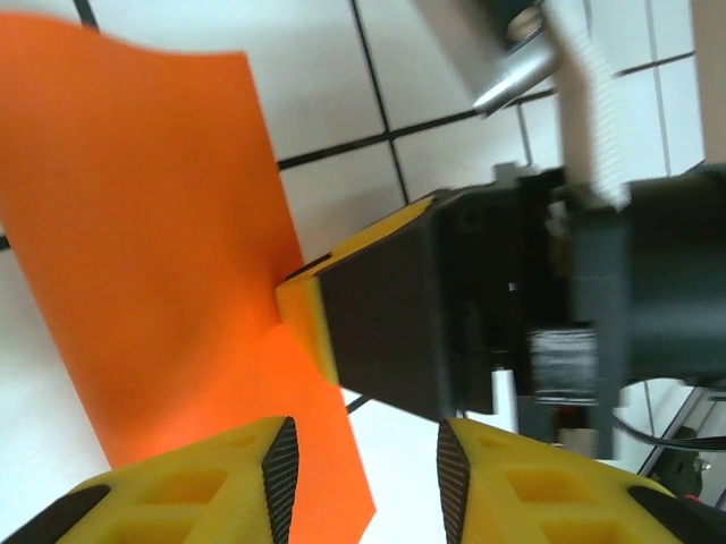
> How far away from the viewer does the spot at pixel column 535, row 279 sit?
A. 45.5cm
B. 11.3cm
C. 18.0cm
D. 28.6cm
B.
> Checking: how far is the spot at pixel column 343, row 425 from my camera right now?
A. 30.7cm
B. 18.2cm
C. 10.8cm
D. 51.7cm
B.
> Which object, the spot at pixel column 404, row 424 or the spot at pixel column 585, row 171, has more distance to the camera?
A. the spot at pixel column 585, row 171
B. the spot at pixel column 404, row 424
B.
